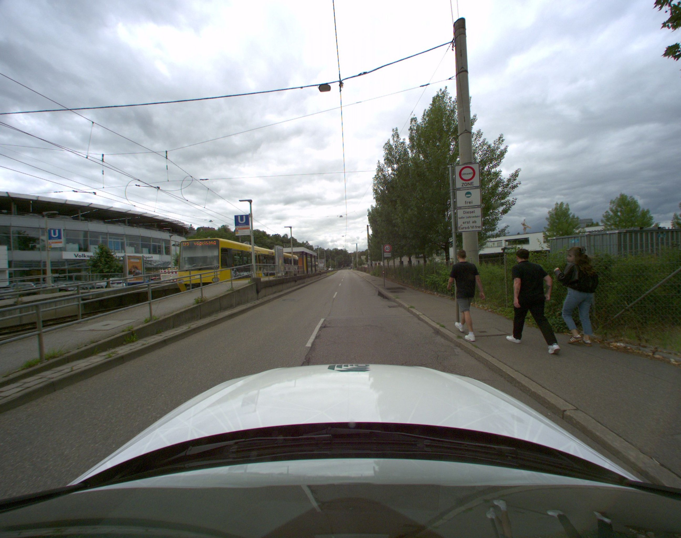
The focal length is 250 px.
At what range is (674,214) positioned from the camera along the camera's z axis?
35013mm

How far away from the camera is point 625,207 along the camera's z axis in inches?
1414

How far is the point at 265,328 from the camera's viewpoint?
695 cm

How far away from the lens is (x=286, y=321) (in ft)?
25.9

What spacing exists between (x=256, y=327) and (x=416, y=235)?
11097 mm

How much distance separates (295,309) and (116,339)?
585 cm

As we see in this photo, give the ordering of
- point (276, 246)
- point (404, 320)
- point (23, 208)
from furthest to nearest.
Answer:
point (23, 208), point (276, 246), point (404, 320)

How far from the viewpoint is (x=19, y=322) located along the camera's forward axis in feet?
33.2

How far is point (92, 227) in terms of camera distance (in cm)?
3926

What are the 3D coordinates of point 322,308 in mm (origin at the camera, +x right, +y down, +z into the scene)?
(-937, 1659, 10522)

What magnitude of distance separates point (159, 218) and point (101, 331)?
178ft

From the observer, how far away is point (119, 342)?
5.03 metres

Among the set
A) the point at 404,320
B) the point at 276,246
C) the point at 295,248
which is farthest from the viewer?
the point at 295,248

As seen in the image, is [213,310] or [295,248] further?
[295,248]

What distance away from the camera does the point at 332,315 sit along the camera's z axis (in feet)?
29.1

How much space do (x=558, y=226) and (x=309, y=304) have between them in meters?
44.1

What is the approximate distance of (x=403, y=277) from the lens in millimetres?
20925

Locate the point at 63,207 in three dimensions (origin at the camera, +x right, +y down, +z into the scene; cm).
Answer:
(-4271, -902, 3863)

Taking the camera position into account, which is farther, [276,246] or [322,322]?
[276,246]

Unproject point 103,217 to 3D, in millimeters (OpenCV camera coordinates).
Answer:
(-44127, -9032, 46563)

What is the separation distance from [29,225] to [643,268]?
5646 cm

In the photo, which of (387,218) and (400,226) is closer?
(400,226)

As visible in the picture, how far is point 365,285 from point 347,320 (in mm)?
14684
